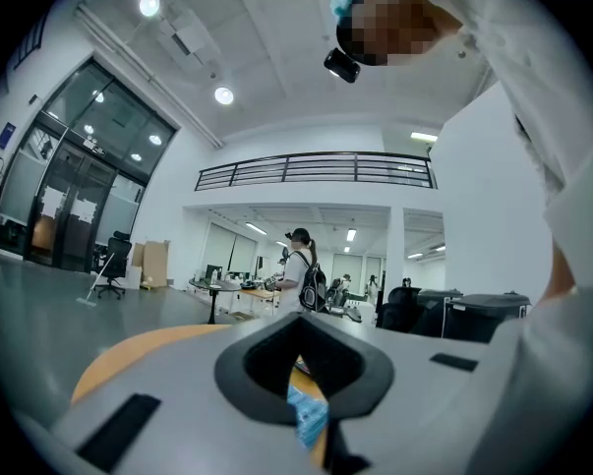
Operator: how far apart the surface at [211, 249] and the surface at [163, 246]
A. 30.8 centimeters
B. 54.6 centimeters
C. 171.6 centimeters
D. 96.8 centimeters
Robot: C.
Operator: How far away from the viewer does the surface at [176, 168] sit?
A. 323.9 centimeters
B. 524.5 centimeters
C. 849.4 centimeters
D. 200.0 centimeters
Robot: A.
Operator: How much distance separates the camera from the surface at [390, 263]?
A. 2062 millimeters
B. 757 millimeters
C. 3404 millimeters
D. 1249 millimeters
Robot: A.
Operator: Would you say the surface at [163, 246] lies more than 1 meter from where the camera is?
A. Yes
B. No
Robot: A.
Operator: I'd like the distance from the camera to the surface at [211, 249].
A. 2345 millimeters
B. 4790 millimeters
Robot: B.
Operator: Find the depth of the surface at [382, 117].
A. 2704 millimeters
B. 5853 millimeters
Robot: A.
